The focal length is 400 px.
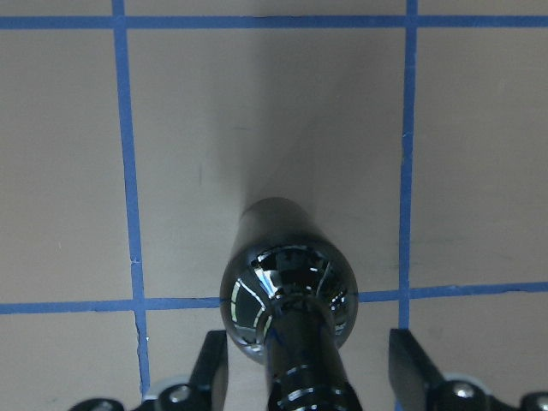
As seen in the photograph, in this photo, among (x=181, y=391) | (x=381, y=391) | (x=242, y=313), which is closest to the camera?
(x=181, y=391)

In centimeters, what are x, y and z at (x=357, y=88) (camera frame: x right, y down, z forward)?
(6.8, -9.9, 33.6)

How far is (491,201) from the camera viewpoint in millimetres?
360

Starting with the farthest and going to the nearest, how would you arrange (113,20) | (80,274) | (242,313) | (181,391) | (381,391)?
(381,391) → (80,274) → (113,20) → (242,313) → (181,391)

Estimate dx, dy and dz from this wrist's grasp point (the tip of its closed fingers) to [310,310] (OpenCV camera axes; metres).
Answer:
(0.003, -0.012, 0.015)

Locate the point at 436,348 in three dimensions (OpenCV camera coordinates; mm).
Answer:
(152, 138, 380)

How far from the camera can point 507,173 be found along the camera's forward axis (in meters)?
0.357

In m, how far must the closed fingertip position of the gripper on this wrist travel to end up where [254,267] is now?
0.056

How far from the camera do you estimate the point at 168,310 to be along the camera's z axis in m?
0.356

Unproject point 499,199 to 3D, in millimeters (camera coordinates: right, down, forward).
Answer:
(202, -5, 360)

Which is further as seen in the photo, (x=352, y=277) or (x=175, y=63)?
(x=175, y=63)

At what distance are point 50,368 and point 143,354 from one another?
3.30 inches

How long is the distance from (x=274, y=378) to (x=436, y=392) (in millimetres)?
54

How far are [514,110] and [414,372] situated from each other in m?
0.309

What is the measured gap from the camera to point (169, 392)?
4.27 inches

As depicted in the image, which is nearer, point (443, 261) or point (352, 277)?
point (352, 277)

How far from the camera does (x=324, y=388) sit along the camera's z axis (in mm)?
128

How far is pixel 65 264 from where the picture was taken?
13.52 inches

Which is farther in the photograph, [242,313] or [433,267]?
[433,267]

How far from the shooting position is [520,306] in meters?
0.379

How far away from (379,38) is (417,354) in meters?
0.277

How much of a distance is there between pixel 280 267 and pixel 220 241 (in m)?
0.160

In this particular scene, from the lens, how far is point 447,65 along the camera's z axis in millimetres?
338

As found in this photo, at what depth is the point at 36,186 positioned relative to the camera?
0.331 metres

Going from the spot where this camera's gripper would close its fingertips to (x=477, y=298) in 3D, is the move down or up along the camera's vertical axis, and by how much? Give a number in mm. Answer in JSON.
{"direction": "down", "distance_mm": 30}

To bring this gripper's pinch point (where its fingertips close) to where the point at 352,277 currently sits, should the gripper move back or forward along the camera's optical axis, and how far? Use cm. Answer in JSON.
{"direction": "forward", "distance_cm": 5.2}

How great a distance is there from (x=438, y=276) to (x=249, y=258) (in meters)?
0.232
